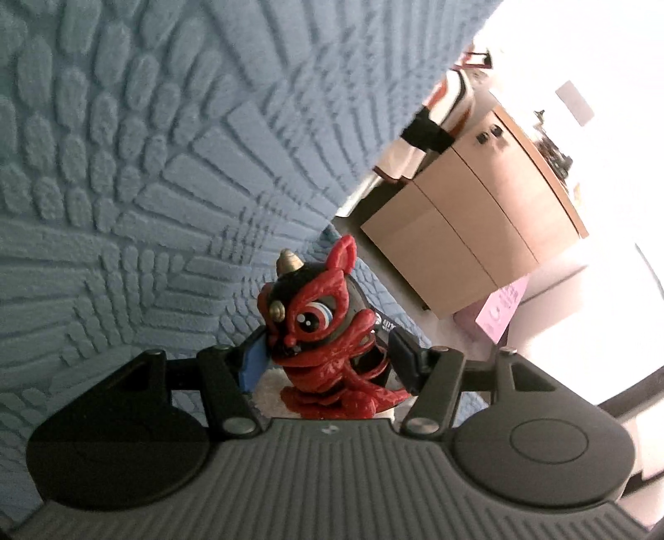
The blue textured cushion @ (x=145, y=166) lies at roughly 68 mm from the camera.
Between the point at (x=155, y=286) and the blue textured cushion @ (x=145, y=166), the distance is 65 mm.
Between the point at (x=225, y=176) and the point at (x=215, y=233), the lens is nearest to the point at (x=225, y=176).
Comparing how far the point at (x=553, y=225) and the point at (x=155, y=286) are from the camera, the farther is the point at (x=553, y=225).
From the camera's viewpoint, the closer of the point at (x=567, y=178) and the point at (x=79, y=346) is the point at (x=79, y=346).
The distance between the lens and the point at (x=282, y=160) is 126 mm.
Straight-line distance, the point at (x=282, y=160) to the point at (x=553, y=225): 772 mm.
